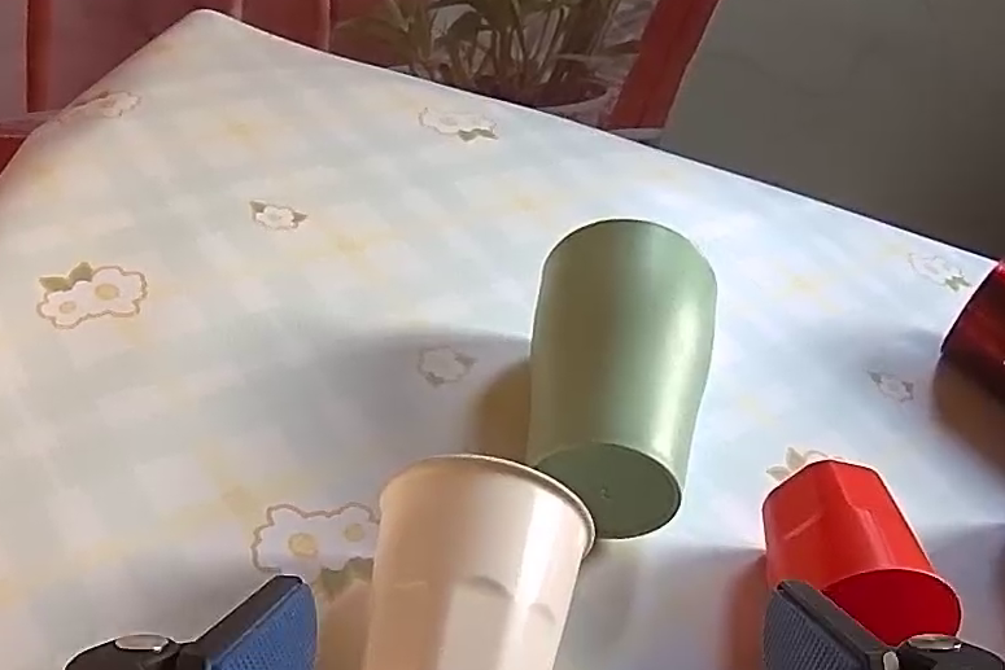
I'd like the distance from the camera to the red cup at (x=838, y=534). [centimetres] 29.2
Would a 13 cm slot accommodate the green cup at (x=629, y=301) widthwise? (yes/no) Yes
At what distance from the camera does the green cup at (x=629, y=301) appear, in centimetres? 33.5
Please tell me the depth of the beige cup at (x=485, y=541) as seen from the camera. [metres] 0.245
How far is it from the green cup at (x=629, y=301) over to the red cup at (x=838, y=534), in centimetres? 10.7
